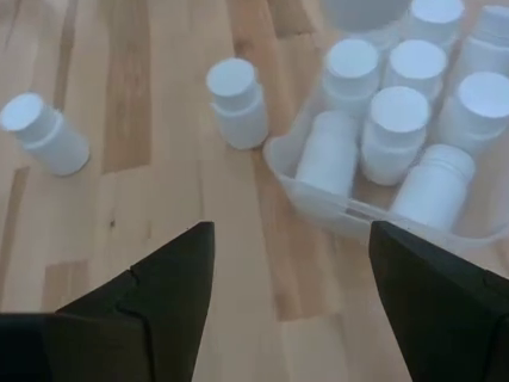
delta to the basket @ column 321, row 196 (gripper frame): right by 3.0 centimetres, down by 4.6 centimetres, forward by 12.8 centimetres
